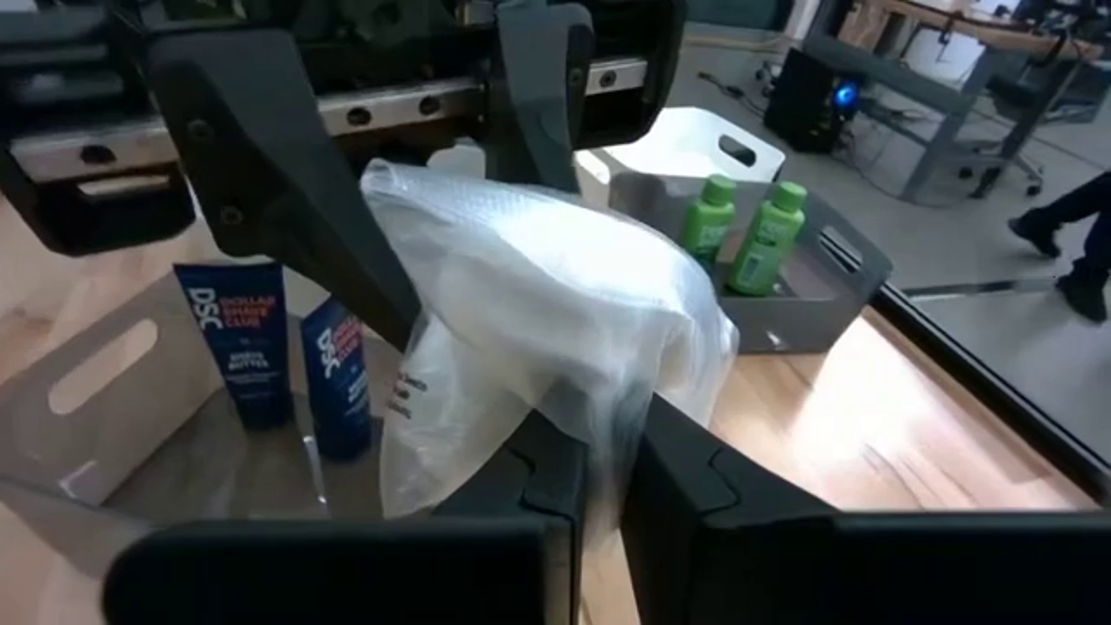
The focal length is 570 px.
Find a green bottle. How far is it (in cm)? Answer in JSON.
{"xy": [776, 223], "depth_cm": 45.0}
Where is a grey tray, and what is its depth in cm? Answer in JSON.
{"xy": [792, 322], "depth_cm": 41.5}
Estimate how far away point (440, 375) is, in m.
0.107
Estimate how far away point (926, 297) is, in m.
2.256
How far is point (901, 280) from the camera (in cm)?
233.1
